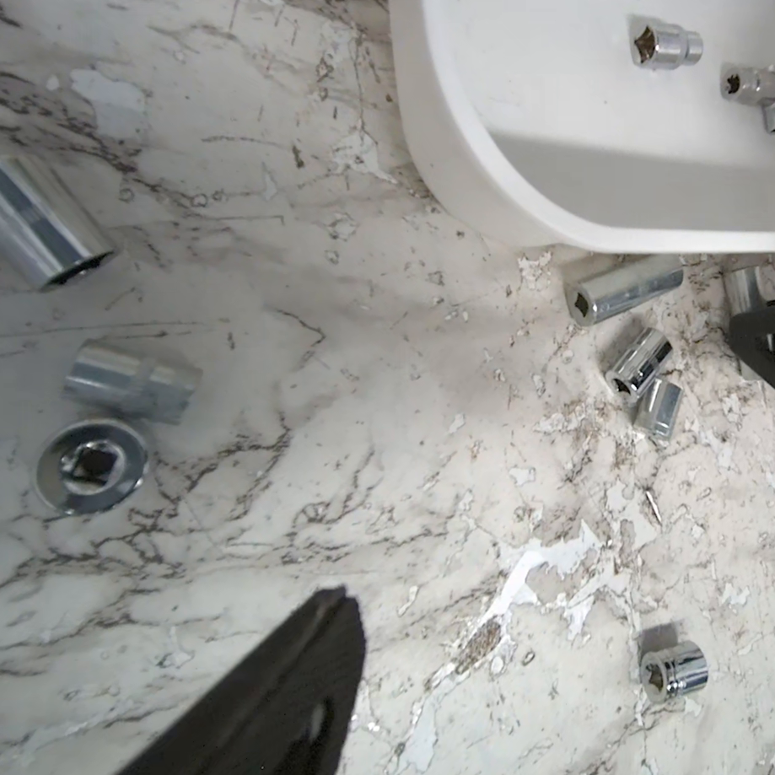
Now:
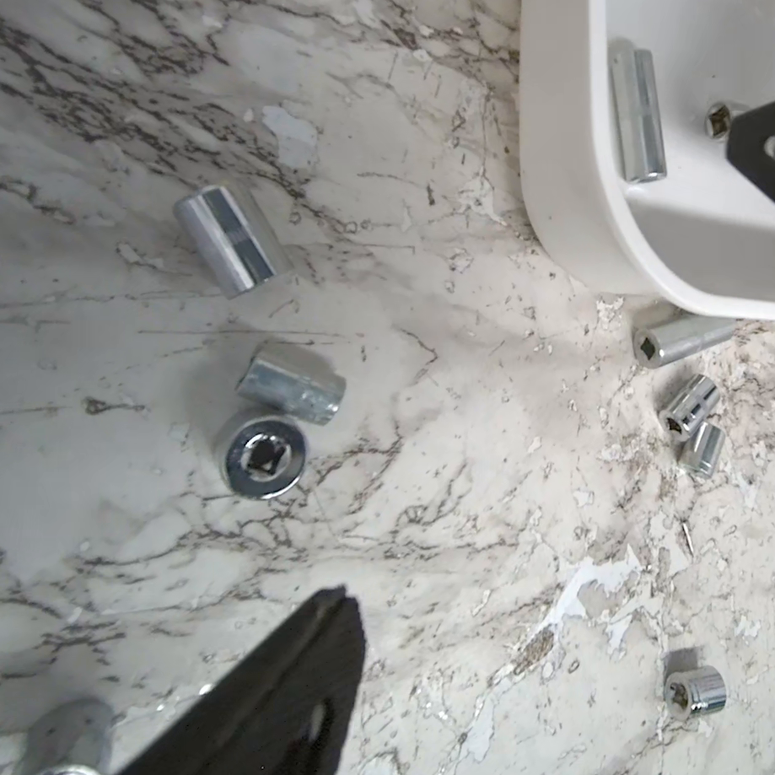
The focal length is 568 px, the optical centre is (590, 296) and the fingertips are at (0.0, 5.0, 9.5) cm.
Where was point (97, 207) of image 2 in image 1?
out of view
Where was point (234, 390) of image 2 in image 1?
[62, 395]
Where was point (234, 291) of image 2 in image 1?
[39, 281]
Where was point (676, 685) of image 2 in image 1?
[651, 666]
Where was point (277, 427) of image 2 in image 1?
[106, 432]
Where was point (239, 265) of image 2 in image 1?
[38, 250]
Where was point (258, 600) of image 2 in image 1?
[128, 626]
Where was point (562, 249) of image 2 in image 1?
[462, 205]
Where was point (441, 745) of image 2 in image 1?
[374, 758]
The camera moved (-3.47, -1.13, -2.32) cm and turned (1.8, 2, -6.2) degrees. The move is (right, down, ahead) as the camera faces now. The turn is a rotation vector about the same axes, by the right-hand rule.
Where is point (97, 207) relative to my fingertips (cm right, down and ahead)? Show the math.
In image 1: out of view, so can't triangulate
Depth by eye ≈ 13.9 cm
Right of the camera = (x − centre x) × depth ÷ focal length = (97 − 590) × 13.9 ÷ 568 = -12.1 cm
Down from the camera = (y − centre y) × depth ÷ focal length = (207 − 296) × 13.9 ÷ 568 = -2.2 cm
From the fingertips = (right, down, depth) − fingertips = (-12.1, -2.2, 13.9) − (0.0, 5.0, 9.5) = (-12.1, -7.2, 4.4) cm
Would the fingertips close on that exact spot? no
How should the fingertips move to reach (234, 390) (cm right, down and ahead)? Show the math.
In image 1: (62, 395)
Lens distortion: small
With the camera's turn undone = (62, 395) rotated by (-1.8, -2, 6.2) degrees = (12, 356)
Shift in x = 12 − 234 = -222 px
Pixels from centre = 12 − 590 = -578 px
Depth = (focal length × move right − pixels from centre × move ahead) ÷ shift = (568 × (-3.47) − (-578) × (-2.32)) ÷ (-222) = (-1970.96 − 1340.96) ÷ (-222) = -3311.92 ÷ (-222) = 14.9 cm
Right of the camera ≈ -9.4 cm
Down from the camera ≈ 2.3 cm
From the fingertips = (right, down, depth) − fingertips = (-9.4, 2.3, 14.9) − (0.0, 5.0, 9.5) = (-9.4, -2.7, 5.4) cm
Would the fingertips close on that exact spot? no
